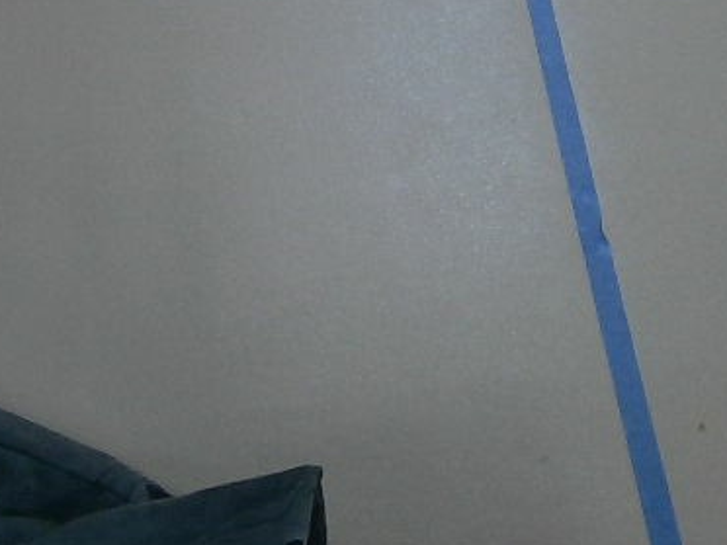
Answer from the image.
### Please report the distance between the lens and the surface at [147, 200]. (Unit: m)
Looks like 0.35 metres.

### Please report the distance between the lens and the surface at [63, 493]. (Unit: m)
Looks like 0.31 metres.

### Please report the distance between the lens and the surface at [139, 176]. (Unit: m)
Looks like 0.36 metres.

